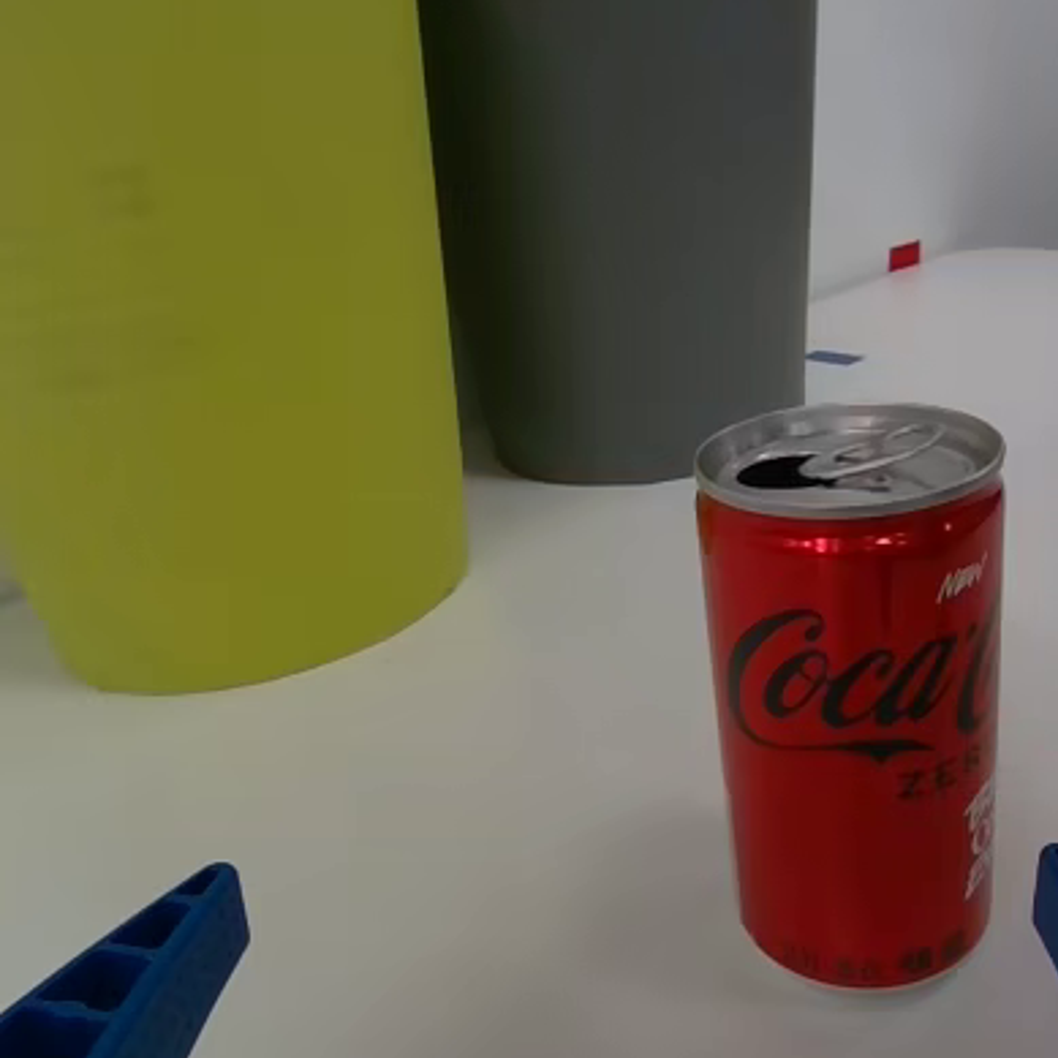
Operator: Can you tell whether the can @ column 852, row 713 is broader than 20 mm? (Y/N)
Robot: Y.
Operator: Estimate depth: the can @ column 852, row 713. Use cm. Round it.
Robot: Roughly 17 cm.
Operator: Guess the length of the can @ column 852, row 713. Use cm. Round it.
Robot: Roughly 11 cm.
